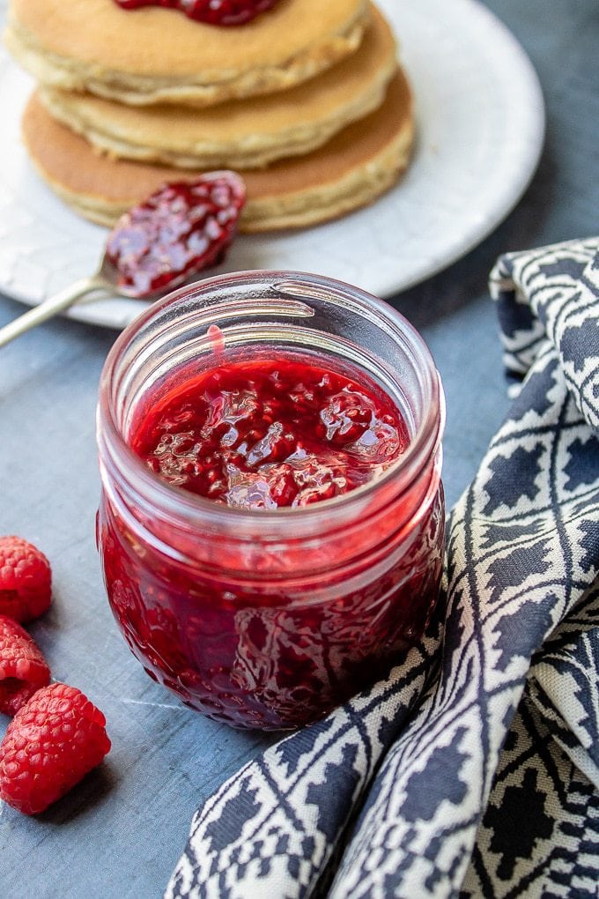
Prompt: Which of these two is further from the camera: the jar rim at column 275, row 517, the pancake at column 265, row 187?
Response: The pancake is deeper.

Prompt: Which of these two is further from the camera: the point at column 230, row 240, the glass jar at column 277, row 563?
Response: The point at column 230, row 240 is deeper.

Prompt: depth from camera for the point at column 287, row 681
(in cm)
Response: It's 33 cm away.

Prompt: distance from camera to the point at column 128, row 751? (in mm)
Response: The point at column 128, row 751 sits about 360 mm away.

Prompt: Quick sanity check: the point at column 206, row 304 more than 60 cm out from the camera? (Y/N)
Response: N

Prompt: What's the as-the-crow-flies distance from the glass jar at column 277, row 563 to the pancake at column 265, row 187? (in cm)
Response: Estimated: 21 cm.

